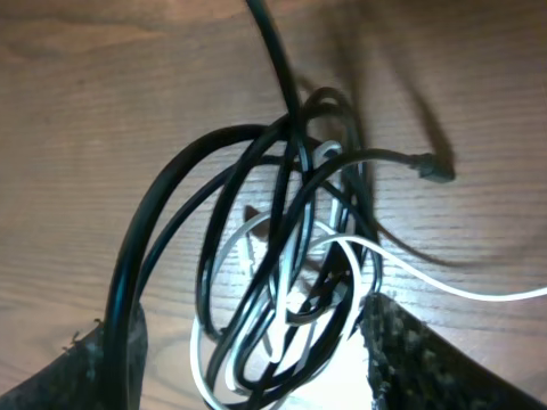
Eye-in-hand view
> i need the depth for the spot at pixel column 197, row 81
Answer in inches. Don't use digits.
Eight inches.
> i need the depth for the spot at pixel column 468, row 271
Answer in inches. Don't use digits.
Eight inches.
> i need the depth for the spot at pixel column 10, row 104
Answer in inches. Don't use digits.
Nine inches.
> i need the depth for the spot at pixel column 425, row 338
Answer in inches. Don't use digits.
Three inches.
> i need the depth for the spot at pixel column 100, row 24
Answer in inches. Don't use digits.
Eight inches.
